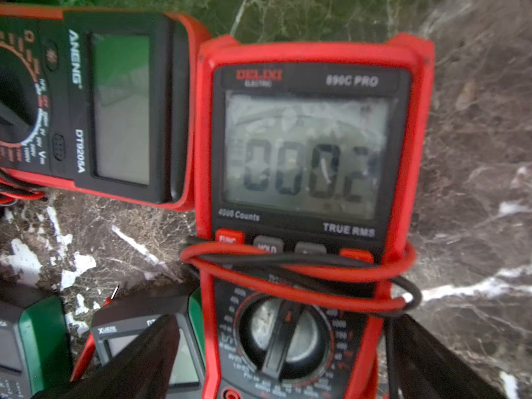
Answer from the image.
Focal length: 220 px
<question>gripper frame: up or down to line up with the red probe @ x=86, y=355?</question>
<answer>down</answer>
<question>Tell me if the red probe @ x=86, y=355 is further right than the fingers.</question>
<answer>No.</answer>
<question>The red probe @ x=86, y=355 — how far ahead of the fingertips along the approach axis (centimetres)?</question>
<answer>4.5</answer>
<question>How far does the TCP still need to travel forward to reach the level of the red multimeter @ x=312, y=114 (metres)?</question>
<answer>0.015</answer>
